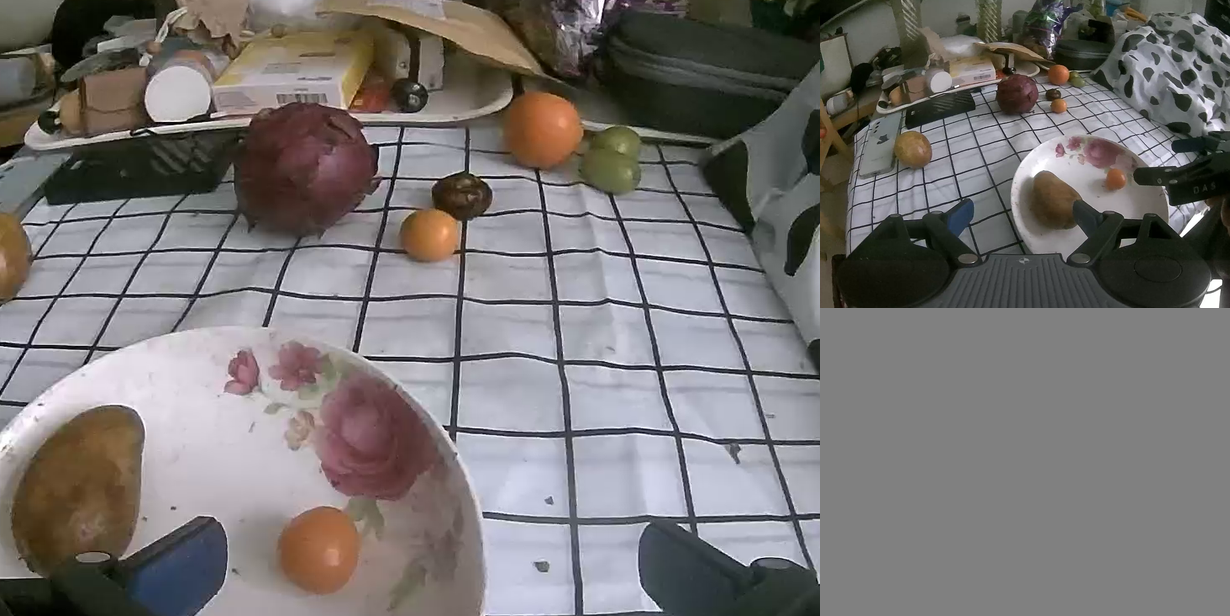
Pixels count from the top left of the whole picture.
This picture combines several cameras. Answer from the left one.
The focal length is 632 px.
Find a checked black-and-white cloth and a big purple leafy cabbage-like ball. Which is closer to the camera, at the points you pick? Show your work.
Checked black-and-white cloth: at (611, 374), depth ≈ 27.3 cm
Big purple leafy cabbage-like ball: at (306, 168), depth ≈ 30.6 cm
Compare the depths: 27.3 < 30.6
Closer to the camera: checked black-and-white cloth
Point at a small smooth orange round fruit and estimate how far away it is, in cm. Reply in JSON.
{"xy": [318, 550], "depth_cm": 19.2}
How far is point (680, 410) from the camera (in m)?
0.260
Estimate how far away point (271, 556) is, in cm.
21.2
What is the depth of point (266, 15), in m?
0.480
